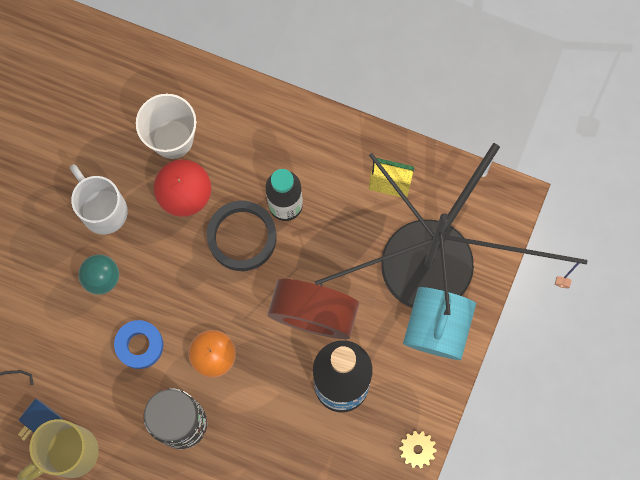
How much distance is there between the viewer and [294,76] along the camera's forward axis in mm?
2944

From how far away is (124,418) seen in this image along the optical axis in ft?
6.224

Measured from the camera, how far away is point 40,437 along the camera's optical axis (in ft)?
5.963

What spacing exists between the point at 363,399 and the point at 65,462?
42.3 cm

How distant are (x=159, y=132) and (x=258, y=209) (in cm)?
19.1

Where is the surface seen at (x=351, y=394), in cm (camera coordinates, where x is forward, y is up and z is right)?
(170.6, -19.4, 4.0)

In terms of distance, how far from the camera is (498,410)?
279.0cm

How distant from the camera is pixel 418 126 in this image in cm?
291.8

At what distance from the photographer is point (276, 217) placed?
1.947 m

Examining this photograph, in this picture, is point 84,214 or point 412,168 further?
point 84,214

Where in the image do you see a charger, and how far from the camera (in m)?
[36, 417], 1.854 m

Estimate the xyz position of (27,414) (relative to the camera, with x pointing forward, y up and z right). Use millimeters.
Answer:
(1855, -238, -400)

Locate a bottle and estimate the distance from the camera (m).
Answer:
(284, 195), 1.839 m

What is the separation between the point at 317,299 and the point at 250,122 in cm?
34.9

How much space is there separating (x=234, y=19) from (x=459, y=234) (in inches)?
47.48

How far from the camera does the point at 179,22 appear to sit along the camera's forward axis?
2.973m

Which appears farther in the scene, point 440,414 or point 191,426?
point 440,414

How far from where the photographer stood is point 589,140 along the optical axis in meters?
2.908
